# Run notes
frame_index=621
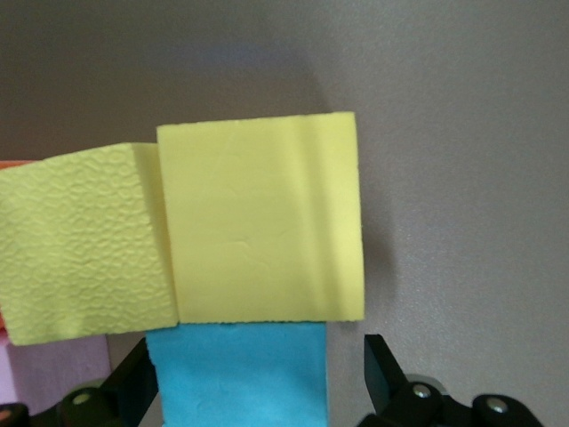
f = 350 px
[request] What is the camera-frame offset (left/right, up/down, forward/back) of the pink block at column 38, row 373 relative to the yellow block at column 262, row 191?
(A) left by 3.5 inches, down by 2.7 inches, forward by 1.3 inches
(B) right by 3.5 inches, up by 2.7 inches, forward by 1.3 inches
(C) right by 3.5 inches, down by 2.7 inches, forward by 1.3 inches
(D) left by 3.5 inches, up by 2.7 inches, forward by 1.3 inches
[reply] A
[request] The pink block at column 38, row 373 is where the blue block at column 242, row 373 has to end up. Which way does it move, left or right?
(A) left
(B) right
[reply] A
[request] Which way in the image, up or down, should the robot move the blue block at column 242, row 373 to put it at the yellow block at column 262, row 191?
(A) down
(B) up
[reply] B
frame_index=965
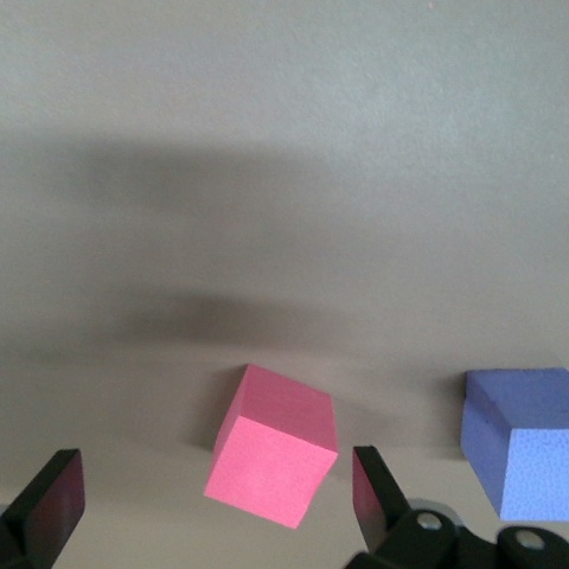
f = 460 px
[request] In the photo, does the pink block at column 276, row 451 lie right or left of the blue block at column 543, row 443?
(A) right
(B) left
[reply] B
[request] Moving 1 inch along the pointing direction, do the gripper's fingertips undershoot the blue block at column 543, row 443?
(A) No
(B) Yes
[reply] B
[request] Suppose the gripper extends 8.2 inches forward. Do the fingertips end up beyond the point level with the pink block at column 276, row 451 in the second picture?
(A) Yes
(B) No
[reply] A
